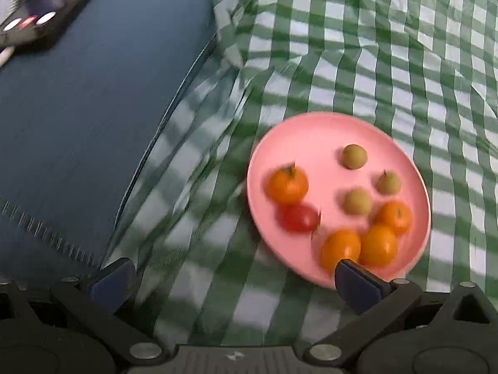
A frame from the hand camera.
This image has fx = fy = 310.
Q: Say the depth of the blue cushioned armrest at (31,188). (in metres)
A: 0.155 metres.
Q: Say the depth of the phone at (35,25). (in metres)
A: 0.177 metres.
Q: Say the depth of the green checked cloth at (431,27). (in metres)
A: 0.423 metres.
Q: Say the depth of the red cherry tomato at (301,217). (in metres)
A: 0.269 metres.
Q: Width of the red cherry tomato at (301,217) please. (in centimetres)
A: 2.6 centimetres.
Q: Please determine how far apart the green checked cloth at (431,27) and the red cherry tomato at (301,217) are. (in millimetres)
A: 464 millimetres.
